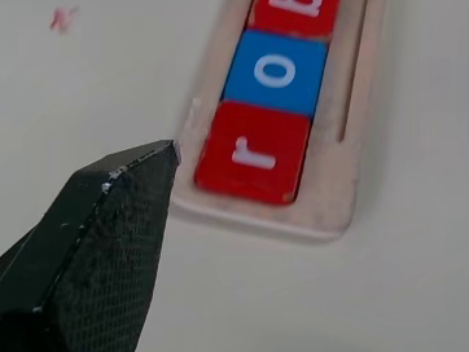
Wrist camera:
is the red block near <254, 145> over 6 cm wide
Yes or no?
No
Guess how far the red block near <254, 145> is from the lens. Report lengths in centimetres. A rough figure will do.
16
